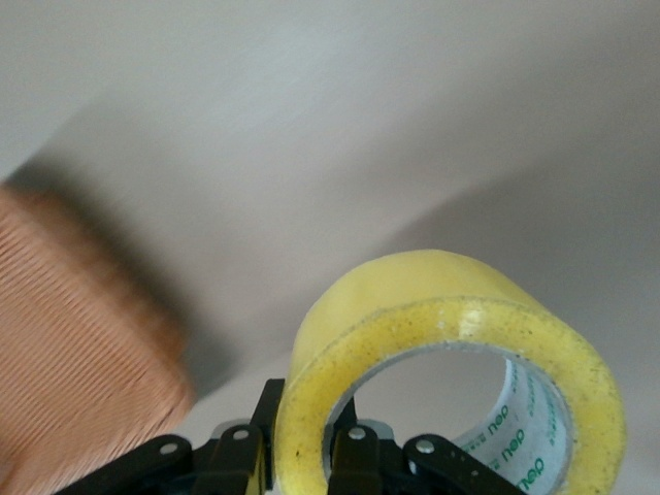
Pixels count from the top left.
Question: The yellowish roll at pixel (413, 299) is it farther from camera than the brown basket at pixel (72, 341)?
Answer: no

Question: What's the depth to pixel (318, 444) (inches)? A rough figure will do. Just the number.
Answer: 5

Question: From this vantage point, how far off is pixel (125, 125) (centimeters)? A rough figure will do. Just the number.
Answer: 29

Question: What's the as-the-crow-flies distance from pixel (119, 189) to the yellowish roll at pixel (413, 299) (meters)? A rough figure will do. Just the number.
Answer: 0.27

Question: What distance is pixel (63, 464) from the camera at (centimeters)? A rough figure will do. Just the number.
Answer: 38

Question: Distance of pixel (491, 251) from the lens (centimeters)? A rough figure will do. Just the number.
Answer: 29

